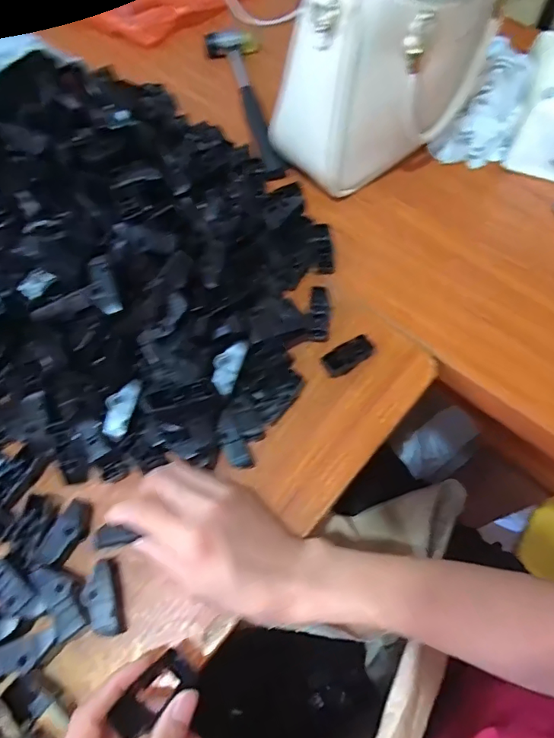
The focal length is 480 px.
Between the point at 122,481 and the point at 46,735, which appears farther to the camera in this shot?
the point at 122,481

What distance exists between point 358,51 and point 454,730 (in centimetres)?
50.2

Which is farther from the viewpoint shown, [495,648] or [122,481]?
[122,481]

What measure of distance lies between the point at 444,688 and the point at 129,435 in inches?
11.64

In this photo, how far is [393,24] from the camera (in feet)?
1.187

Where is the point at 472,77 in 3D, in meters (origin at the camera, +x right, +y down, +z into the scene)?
(0.183, -0.272, 0.450)

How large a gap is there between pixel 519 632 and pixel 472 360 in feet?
0.670

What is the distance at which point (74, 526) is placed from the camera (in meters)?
0.328

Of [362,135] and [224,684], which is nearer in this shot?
[362,135]

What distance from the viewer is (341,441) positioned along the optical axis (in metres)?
0.372

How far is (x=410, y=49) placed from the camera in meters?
0.366

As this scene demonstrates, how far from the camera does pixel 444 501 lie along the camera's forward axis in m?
0.448

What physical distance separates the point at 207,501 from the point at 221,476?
6.0cm

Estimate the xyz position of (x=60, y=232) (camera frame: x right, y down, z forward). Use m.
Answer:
(-0.153, -0.097, 0.341)

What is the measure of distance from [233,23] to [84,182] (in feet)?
1.306

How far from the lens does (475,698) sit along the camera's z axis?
0.336 m

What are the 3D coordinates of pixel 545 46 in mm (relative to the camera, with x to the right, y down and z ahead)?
(272, -328, 488)

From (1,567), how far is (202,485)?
0.463 feet

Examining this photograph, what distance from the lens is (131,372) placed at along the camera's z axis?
35.5 cm

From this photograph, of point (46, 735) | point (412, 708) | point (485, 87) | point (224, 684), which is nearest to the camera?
point (46, 735)

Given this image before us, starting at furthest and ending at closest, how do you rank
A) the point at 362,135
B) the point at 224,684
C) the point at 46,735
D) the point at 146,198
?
the point at 224,684 → the point at 362,135 → the point at 146,198 → the point at 46,735

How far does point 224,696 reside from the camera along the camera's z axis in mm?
574

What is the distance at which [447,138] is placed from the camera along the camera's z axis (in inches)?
19.69
